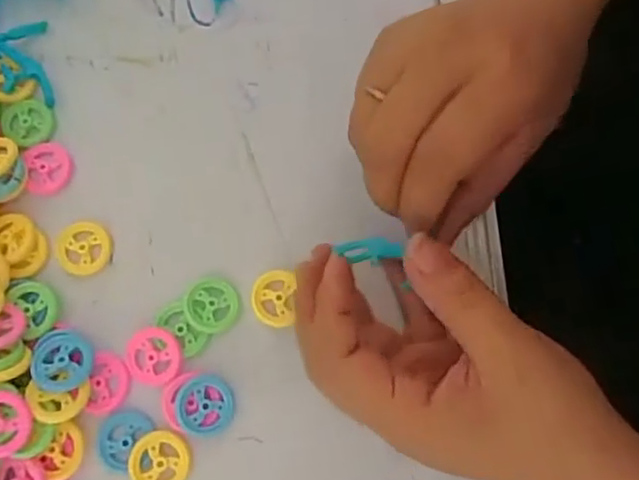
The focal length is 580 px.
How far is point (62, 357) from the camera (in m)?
0.288
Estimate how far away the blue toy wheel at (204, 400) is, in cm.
29.5
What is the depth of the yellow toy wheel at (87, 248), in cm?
32.0
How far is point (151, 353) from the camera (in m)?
0.299
